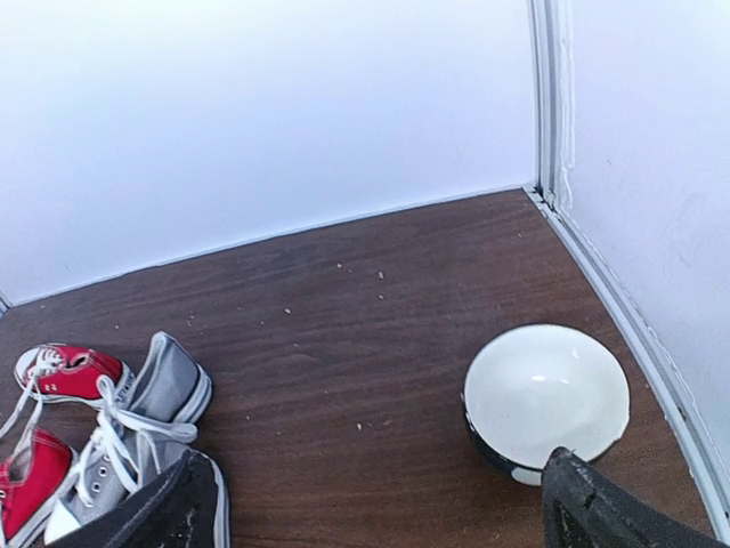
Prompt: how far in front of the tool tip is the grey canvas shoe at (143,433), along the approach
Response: 11.8 cm from the fingertips.

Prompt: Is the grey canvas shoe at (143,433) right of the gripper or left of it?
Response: left

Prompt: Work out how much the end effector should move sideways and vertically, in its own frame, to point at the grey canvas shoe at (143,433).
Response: Move 18.4 cm to the left and 13.4 cm down.

